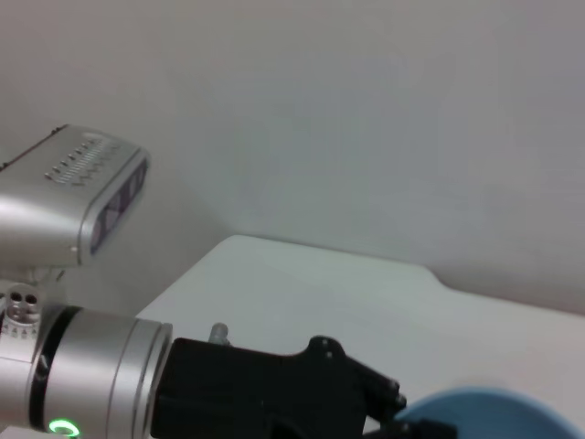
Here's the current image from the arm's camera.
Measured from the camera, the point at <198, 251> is 84.5 cm away.
